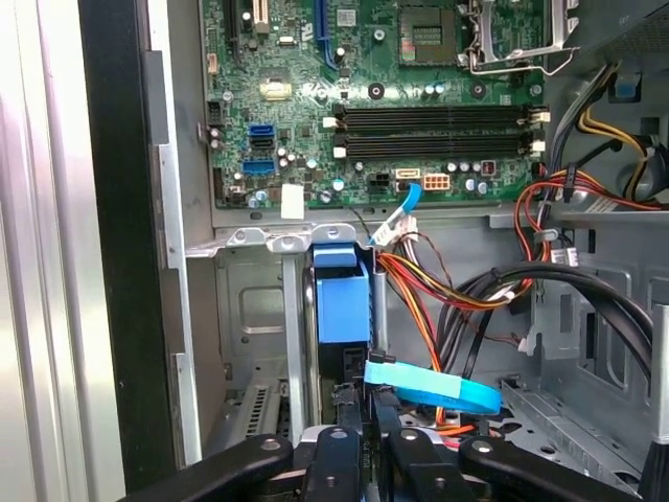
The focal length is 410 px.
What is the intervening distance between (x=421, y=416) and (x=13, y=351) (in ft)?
1.033

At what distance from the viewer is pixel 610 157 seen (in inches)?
12.99

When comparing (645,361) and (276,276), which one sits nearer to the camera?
(645,361)

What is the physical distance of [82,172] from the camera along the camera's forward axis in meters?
0.311

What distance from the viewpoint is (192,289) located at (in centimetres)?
25.0

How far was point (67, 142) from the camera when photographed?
0.308 m

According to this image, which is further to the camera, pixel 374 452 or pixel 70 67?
pixel 70 67

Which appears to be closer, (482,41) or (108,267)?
(108,267)

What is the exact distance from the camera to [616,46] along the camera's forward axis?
0.875 feet

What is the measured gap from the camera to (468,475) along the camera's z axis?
0.341ft

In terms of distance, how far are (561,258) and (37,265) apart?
388 mm

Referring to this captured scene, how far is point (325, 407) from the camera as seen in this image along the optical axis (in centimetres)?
17.9

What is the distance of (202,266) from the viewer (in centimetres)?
28.0

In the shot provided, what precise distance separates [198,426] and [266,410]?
12.2 cm

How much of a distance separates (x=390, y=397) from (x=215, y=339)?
0.188 metres

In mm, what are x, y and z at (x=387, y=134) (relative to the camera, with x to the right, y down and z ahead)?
(39, -90, 305)

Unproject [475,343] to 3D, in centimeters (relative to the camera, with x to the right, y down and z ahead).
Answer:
(11.4, 7.1, 33.4)

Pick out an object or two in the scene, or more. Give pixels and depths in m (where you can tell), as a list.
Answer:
- disk (343,304): 0.170 m
- flat light-blue data cable (430,384)
